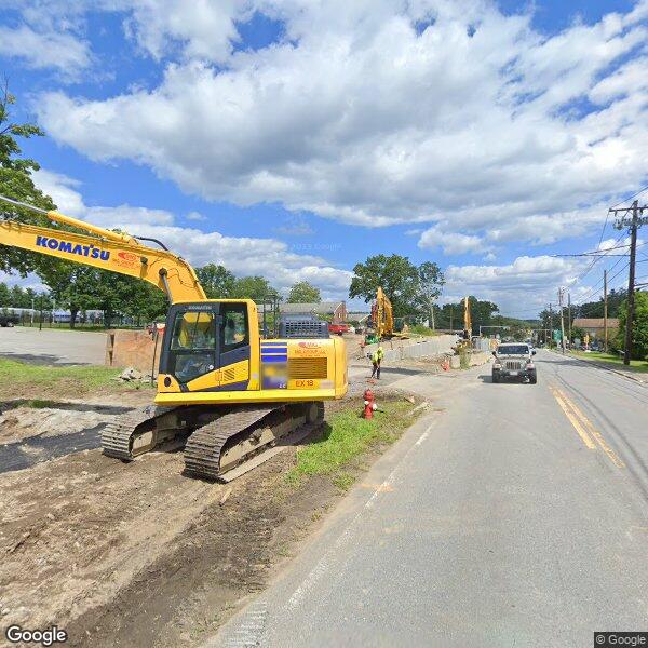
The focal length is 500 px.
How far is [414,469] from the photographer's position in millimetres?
8031

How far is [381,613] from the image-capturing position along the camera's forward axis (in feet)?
13.0

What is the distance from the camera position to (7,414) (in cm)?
1223

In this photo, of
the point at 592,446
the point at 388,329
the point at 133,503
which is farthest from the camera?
the point at 388,329

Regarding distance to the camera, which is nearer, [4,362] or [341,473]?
[341,473]

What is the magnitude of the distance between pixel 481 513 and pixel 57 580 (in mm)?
4559

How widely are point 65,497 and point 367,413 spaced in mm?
7346

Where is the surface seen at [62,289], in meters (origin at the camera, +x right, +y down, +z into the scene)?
(-30.53, -3.97, 58.09)

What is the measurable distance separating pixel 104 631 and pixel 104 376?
1521cm

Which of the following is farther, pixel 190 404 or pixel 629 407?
pixel 629 407

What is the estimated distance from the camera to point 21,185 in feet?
65.1

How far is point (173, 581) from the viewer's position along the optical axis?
446cm

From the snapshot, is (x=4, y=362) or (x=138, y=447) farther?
(x=4, y=362)

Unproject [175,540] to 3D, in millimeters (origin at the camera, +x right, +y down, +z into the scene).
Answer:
(-1575, 2296, 5285)

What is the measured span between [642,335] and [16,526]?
49.2 metres

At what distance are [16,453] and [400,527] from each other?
740cm

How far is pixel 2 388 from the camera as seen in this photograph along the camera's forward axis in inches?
615

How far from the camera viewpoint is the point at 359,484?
23.7 feet

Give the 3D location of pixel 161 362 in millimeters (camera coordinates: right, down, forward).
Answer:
(-2731, 644, 8375)

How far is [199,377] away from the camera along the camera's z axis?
832 cm

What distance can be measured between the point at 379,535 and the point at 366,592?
1.17 meters

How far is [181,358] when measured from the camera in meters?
8.40

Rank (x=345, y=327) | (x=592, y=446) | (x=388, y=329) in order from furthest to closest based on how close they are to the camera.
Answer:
(x=345, y=327), (x=388, y=329), (x=592, y=446)
